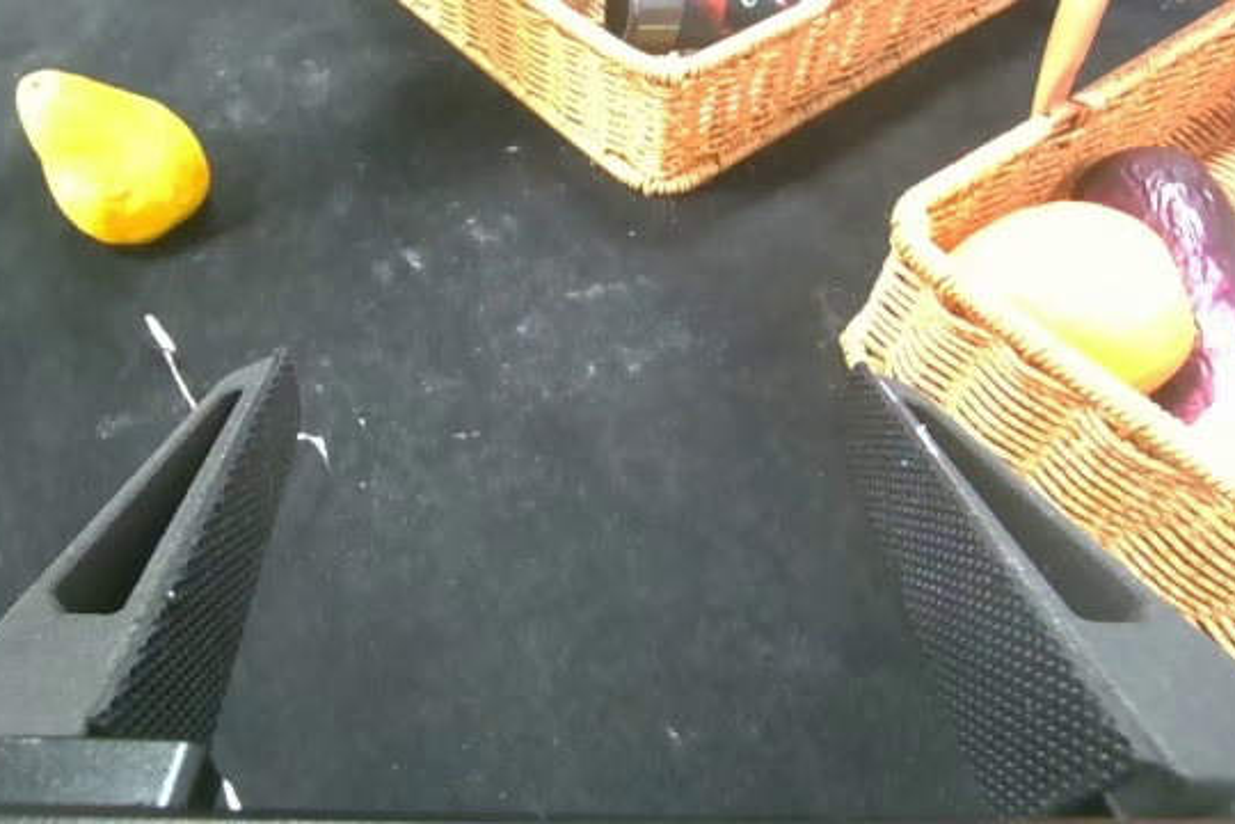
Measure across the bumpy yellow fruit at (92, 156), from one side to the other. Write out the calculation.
Physical size ≈ 6.7 cm
Edges: (47, 179), (175, 115)
Apparent size = sqrt((175 - 47)^2 + (179 - 115)^2) = 143 px
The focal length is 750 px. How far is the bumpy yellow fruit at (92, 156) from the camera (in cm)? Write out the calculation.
Depth = focal length * physical size / apparent size = 750 * 6.7 / 143 = 35.1 cm
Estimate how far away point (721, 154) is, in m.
0.36
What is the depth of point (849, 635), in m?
0.24
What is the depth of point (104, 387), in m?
0.33
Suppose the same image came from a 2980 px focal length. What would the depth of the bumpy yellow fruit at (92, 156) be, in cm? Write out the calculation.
Depth = focal length * physical size / apparent size = 2980 * 6.7 / 143 = 139.6 cm
